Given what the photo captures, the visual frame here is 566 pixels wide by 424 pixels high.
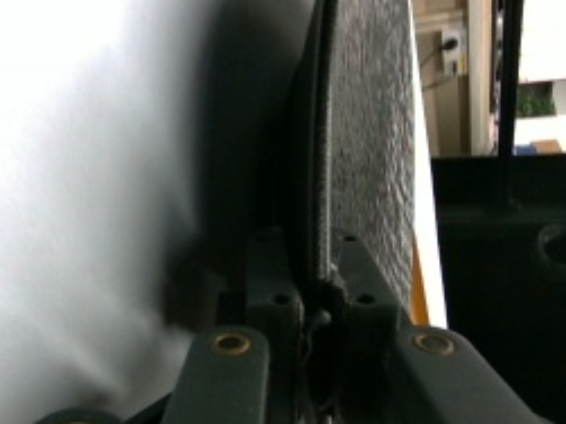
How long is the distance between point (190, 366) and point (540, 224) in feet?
4.736

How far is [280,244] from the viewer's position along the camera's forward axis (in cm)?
11.1

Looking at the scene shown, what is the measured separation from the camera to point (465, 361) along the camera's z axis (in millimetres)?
68

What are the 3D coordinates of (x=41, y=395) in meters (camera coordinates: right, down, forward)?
(-0.040, 0.031, 0.078)

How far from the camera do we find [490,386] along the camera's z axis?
6.3 centimetres

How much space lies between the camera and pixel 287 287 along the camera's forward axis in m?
0.086

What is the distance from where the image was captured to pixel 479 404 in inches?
2.35

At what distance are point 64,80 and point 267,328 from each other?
0.172ft

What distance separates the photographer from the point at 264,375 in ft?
0.211

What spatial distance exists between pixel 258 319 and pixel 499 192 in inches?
57.38

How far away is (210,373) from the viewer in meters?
0.064

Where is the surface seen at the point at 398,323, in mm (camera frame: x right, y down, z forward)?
(19, 18, 81)

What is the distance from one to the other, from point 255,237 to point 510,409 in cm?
6.8

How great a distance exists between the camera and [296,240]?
0.100 meters

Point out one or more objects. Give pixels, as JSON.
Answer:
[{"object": "plate", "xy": [364, 165]}]
